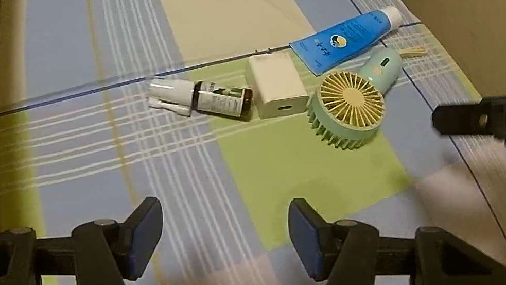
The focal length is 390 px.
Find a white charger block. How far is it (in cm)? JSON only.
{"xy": [279, 88], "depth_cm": 31.5}
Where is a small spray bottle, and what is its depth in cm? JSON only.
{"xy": [202, 98], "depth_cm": 30.7}
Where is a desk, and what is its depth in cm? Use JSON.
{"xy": [184, 1], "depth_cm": 39.3}
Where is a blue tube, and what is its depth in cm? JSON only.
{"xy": [343, 37], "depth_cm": 38.8}
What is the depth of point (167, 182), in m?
0.282
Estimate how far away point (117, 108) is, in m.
0.312
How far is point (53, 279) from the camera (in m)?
0.228
